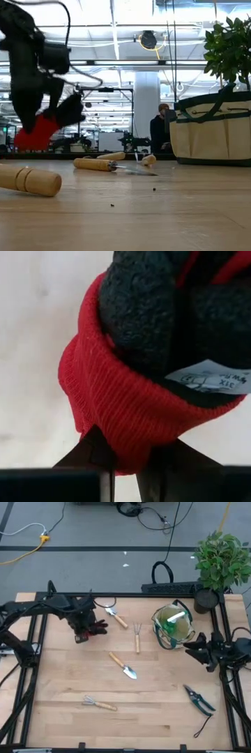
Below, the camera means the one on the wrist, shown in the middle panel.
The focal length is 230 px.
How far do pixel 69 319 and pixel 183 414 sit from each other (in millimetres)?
120

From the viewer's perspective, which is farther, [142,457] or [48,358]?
[48,358]

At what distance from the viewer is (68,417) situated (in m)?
0.171

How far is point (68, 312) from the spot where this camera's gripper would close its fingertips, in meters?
0.090

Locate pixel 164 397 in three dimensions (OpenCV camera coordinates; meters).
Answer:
(0.011, 0.006, 0.065)

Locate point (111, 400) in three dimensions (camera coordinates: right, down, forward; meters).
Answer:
(-0.005, 0.007, 0.070)

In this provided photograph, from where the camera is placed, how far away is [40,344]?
0.157 m

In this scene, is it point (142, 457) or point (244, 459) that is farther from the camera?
point (244, 459)

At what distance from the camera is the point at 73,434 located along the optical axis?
0.570 feet

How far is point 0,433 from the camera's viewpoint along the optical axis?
0.524 feet

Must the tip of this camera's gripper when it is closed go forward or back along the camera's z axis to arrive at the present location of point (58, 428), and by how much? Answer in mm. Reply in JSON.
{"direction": "forward", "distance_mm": 60}

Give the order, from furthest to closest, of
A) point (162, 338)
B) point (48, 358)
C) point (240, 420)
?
point (240, 420)
point (48, 358)
point (162, 338)

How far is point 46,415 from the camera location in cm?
16.6

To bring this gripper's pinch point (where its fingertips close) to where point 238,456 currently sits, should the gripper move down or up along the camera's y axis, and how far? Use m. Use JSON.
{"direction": "down", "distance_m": 0.053}

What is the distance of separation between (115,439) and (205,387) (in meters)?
0.032

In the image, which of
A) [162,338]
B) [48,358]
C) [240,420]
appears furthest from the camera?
[240,420]

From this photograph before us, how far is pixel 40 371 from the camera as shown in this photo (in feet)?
0.525

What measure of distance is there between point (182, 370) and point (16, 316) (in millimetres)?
132

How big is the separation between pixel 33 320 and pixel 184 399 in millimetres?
127

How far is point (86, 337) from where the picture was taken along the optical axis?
71mm

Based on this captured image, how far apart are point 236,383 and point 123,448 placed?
0.039 meters

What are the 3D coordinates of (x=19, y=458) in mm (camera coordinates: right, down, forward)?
(-83, 64, 166)

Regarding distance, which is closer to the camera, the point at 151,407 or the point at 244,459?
the point at 151,407

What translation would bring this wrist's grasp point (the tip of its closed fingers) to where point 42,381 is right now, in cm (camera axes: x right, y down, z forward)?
(-5.9, -1.6, 5.2)

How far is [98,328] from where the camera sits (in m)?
0.070

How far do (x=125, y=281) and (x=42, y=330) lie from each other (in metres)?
0.112

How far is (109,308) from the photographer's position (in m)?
0.066
